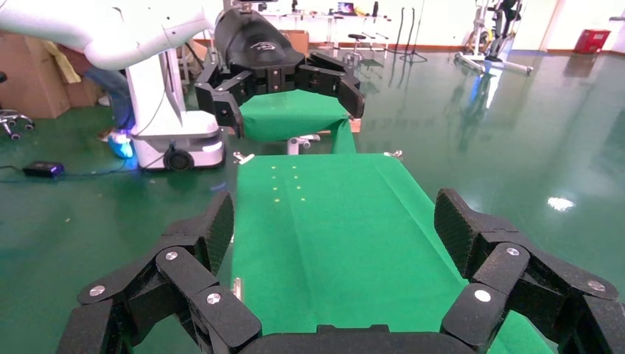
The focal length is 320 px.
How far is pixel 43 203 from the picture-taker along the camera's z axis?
1609mm

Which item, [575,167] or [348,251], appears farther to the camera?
[575,167]

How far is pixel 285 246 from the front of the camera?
74.8 centimetres

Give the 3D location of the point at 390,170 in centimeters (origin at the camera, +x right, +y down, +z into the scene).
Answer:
(24.4, -3.1, 103.0)

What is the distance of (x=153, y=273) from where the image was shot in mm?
99

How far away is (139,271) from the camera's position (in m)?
0.09

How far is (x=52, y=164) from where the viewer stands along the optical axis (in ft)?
5.89

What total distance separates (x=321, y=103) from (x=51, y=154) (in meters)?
1.78

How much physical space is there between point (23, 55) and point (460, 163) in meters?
3.07

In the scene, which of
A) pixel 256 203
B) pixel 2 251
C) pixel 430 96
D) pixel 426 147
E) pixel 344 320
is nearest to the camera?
pixel 344 320

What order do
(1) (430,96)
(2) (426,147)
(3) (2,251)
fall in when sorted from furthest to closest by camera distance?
(1) (430,96)
(2) (426,147)
(3) (2,251)

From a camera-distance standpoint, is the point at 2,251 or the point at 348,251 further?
the point at 2,251

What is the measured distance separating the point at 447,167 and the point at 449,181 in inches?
6.40

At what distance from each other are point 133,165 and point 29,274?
0.81 m

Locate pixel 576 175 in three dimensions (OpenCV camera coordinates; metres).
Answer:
(1.663, -0.034, 2.019)

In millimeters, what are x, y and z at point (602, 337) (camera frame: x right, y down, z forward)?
(69, 37, 76)

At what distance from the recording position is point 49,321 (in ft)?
3.59

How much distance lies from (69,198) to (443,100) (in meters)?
2.98

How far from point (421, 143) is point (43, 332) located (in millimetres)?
2248

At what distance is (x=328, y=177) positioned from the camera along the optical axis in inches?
39.13

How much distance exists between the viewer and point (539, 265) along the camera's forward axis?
9.8 cm

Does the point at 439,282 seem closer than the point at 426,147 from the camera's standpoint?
Yes

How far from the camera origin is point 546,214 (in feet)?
5.54
